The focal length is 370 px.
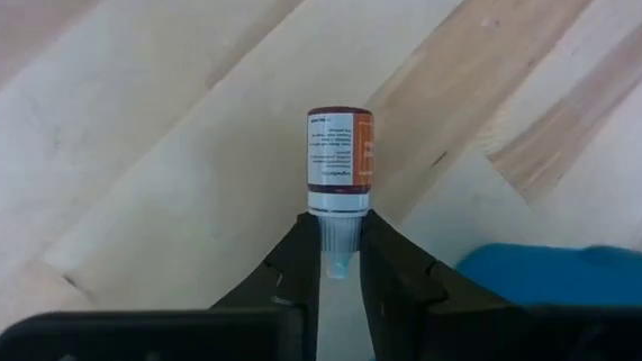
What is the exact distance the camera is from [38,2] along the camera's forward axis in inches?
4.53

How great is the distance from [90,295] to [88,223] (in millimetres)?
25

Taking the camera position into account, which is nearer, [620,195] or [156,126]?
[156,126]

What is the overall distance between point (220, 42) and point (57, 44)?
53 mm

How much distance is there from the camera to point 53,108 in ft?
0.385

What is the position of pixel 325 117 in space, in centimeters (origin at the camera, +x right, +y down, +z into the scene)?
(0.1, -1.6, 9.5)

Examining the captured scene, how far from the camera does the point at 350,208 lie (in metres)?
0.097

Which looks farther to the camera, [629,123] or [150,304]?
[629,123]

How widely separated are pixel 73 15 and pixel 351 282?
13.6 cm

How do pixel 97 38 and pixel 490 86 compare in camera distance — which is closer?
pixel 97 38

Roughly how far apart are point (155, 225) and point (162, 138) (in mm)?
30

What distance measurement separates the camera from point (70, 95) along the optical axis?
11.8 centimetres

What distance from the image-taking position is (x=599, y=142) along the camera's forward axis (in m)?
0.169

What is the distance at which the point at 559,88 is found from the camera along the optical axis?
163 mm

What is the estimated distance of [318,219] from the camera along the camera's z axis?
101mm

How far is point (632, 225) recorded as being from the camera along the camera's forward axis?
175mm

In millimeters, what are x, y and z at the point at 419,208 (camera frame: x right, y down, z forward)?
(40, 11, 149)

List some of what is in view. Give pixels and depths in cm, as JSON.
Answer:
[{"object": "tiny dark red food-coloring bottle", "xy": [337, 153], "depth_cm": 9.5}]
